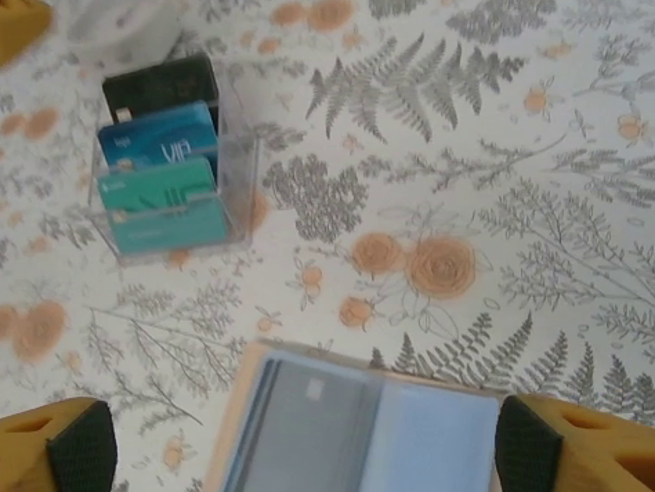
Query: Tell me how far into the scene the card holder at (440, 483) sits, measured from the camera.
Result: 26.9 cm.
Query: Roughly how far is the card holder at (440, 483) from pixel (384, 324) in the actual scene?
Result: 8.9 cm.
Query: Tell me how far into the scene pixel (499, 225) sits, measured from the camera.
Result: 32.6 cm.
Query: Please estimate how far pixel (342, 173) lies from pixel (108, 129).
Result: 16.9 cm.
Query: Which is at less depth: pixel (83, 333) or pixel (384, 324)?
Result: Pixel (384, 324).
